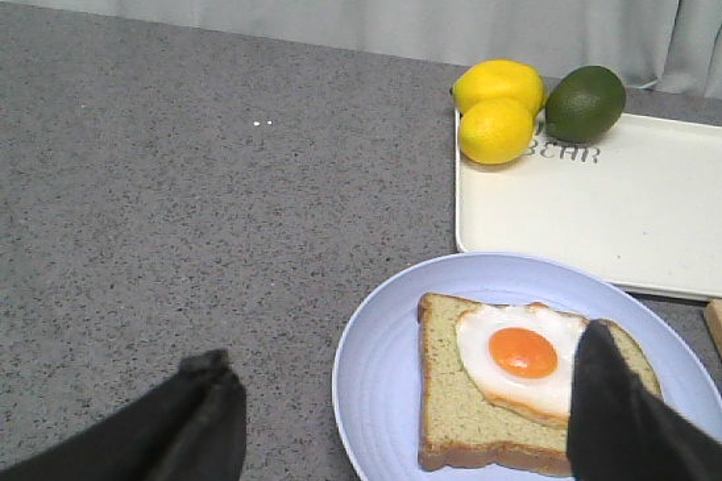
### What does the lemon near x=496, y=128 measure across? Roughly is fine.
7 cm

